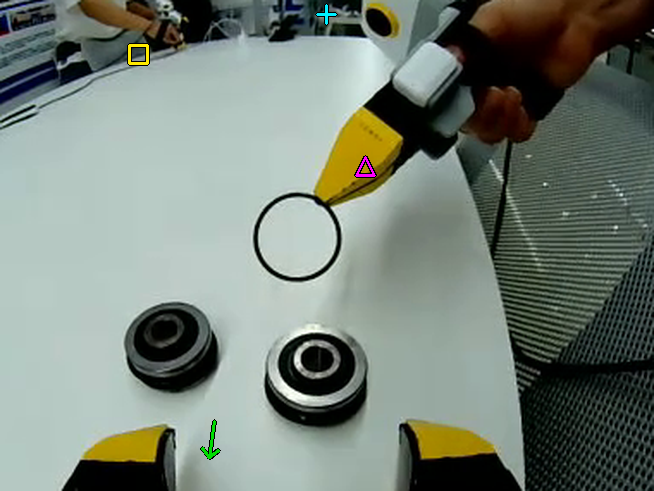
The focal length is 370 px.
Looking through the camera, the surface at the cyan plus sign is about 437.5 cm away.
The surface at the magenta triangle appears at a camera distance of 16.6 cm.
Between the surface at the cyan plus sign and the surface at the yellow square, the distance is 394.6 cm.
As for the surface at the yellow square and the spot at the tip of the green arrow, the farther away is the surface at the yellow square.
